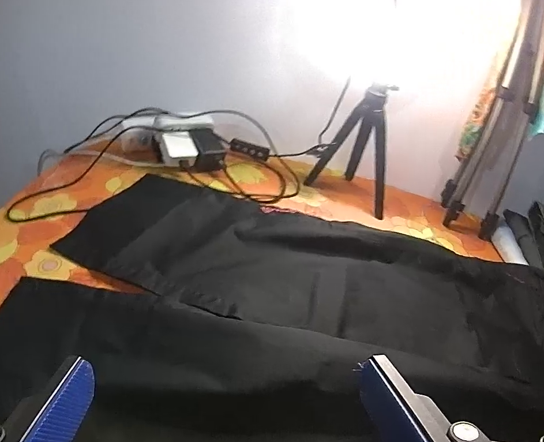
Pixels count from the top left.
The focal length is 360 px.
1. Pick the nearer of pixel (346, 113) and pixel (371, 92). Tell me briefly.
Pixel (371, 92), by the look of it.
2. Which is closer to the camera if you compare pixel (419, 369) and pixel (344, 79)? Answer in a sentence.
Pixel (419, 369) is the nearer one.
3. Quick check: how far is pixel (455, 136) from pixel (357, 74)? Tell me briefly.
roughly 0.21m
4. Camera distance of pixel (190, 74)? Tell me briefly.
Approximately 0.55m.
